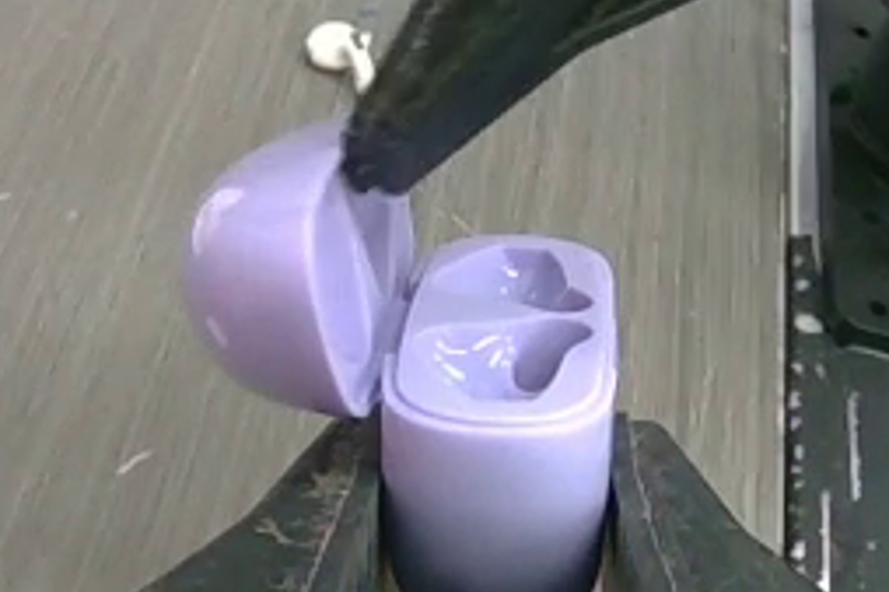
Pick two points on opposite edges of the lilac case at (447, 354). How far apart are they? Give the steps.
Real size ≈ 4.5 cm
Opposite edges: (280, 141), (597, 546)
Apparent size = √((597 − 280)² + (546 − 141)²) = 514 px
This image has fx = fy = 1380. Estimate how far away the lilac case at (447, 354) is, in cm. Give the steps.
Distance from the camera = focal length × real size / apparent size = 1380 × 4.5 / 514 = 12.1 cm
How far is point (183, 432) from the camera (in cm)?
35.6
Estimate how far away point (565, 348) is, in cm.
12.3
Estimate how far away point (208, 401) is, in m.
0.364
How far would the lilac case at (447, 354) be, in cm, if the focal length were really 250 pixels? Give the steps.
Distance from the camera = focal length × real size / apparent size = 250 × 4.5 / 514 = 2.2 cm
